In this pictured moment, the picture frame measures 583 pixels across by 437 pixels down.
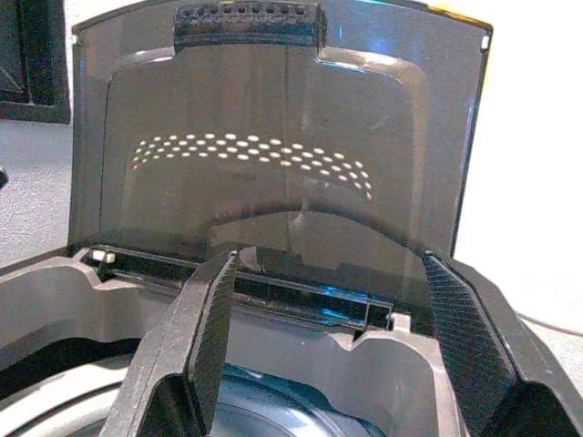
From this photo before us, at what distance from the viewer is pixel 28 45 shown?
1.724 feet

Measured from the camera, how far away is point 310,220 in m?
0.35

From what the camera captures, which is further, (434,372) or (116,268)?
(116,268)

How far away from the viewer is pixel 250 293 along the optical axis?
37.3 centimetres

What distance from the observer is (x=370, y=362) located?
0.32 m

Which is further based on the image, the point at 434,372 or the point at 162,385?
the point at 434,372

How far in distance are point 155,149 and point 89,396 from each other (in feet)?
0.89

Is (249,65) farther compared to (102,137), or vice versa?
(102,137)

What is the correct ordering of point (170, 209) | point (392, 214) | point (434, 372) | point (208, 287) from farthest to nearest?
point (170, 209) → point (392, 214) → point (434, 372) → point (208, 287)

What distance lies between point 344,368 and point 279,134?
226 millimetres

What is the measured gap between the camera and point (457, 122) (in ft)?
1.02

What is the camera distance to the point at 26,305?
1.268ft

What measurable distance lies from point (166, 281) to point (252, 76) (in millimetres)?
234

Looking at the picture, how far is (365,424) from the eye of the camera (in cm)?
35.2

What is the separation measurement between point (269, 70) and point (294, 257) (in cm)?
17.8

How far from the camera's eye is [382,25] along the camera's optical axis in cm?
30.8

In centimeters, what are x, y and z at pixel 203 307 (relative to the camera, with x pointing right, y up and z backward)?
(-2.0, -2.1, -8.3)

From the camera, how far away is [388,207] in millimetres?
332

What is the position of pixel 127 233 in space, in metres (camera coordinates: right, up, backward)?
(-0.191, -0.022, -0.429)

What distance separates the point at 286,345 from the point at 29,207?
45.2 cm

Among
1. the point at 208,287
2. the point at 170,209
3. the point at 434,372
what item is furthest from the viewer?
the point at 170,209

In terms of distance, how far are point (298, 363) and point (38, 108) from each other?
51.5 cm

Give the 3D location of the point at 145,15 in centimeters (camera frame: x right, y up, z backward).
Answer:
(-14.9, 20.3, -37.4)
